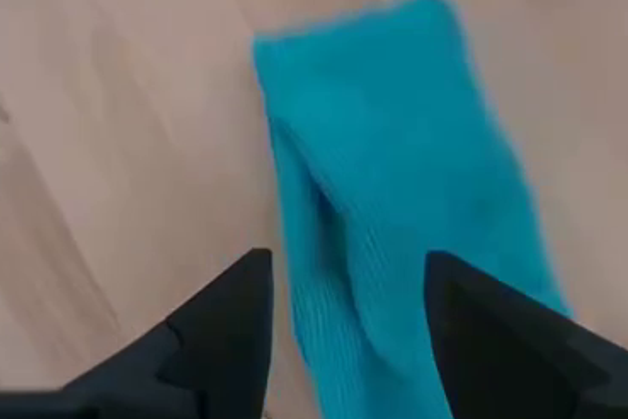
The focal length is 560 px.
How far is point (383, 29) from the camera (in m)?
0.18
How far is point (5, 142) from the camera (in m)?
0.20
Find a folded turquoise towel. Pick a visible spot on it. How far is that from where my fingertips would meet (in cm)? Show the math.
Where the fingertips would meet: at (363, 274), depth: about 10.9 cm
Folded turquoise towel: at (402, 215), depth: about 17.1 cm
Ahead = object depth - fingertip depth = 17.1 - 10.9 = 6.2 cm
Right of the fingertips: about 1.8 cm
Down from the fingertips: about -0.8 cm
Straight-line distance = sqrt(ahead^2 + right^2 + down^2) = sqrt(6.2^2 + 1.8^2 + (-0.8)^2) = 6.5 cm
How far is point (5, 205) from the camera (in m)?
0.20
